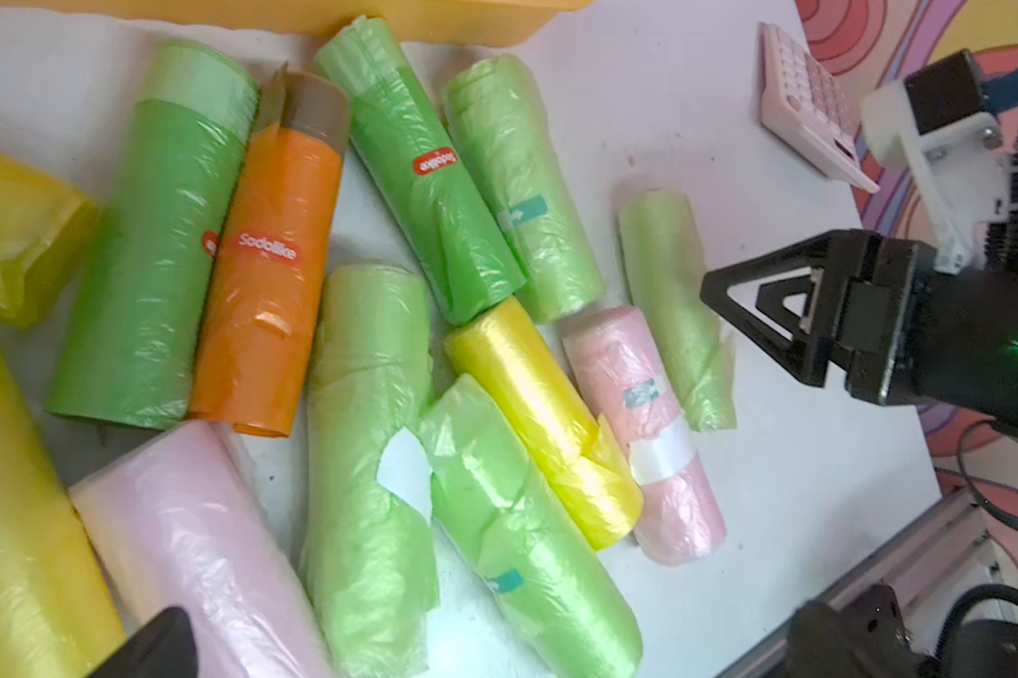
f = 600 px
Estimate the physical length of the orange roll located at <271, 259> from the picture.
14.5 centimetres
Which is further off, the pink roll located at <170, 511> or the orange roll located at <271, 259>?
the orange roll
